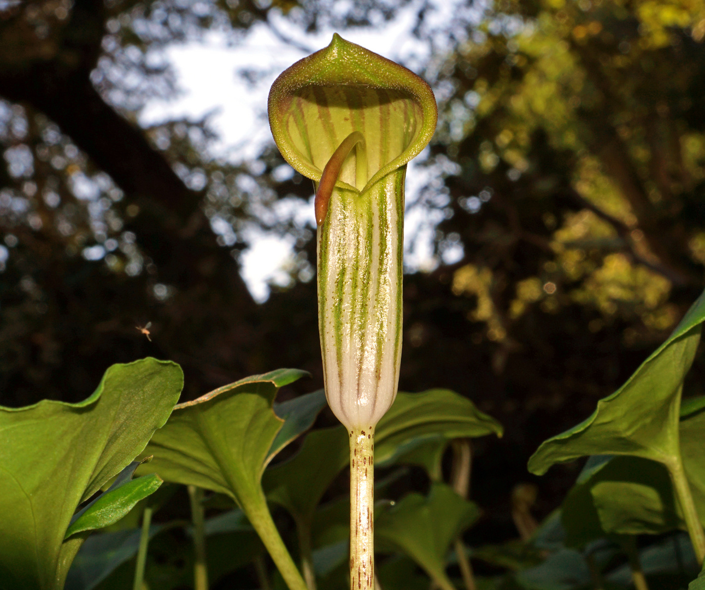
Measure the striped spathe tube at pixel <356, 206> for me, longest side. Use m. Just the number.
0.045
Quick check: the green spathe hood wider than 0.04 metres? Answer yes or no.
no
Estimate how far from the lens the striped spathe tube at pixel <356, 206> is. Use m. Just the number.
0.115
